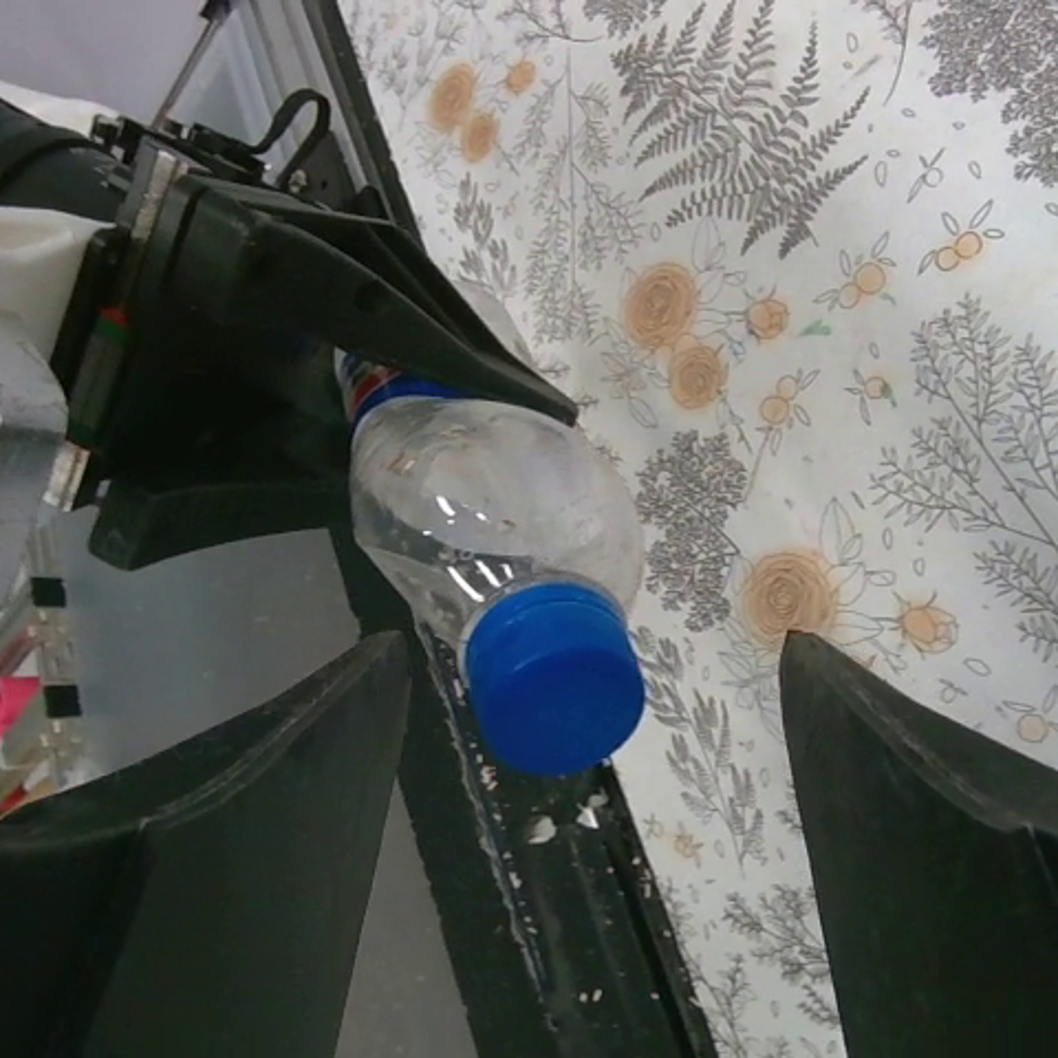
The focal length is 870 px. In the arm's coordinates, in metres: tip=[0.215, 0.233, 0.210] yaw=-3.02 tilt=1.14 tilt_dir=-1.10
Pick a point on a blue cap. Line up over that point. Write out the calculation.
Blue cap: at (549, 660)
Going straight down, the gripper lands at: (594, 649)
Error right in the image ~ -0.003 m
Error up in the image ~ -0.002 m
Image right, in the arm's axes = (cos(yaw), sin(yaw)) = (cos(-3.02), sin(-3.02)) = (-0.993, -0.121)
Image up, in the arm's axes = (-sin(yaw), cos(yaw)) = (0.121, -0.993)
Move = error right * image right + error up * image up = -0.003 * (-0.993, -0.121) + (-0.002) * (0.121, -0.993) = (0.003, 0.002) m
New position = tip + move = (0.215, 0.233) + (0.003, 0.002) = (0.218, 0.235) m
Distance to move = sqrt(0.003**2 + 0.002**2) = 0.004 m
Already lined up (within 0.02 m)? 0.004 < 0.02, so yes
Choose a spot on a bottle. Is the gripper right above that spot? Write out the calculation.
Bottle: at (497, 519)
Going straight down, the gripper lands at: (594, 649)
Error right in the image ~ -0.027 m
Error up in the image ~ 0.026 m
Image right, in the arm's axes = (cos(yaw), sin(yaw)) = (cos(-3.02), sin(-3.02)) = (-0.993, -0.121)
Image up, in the arm's axes = (-sin(yaw), cos(yaw)) = (0.121, -0.993)
Move = error right * image right + error up * image up = -0.027 * (-0.993, -0.121) + 0.026 * (0.121, -0.993) = (0.030, -0.023) m
New position = tip + move = (0.215, 0.233) + (0.030, -0.023) = (0.245, 0.210) m
Distance to move = sqrt(0.030**2 + (-0.023)**2) = 0.038 m
Lined up (within 0.02 m)? 0.038 >= 0.02, so no
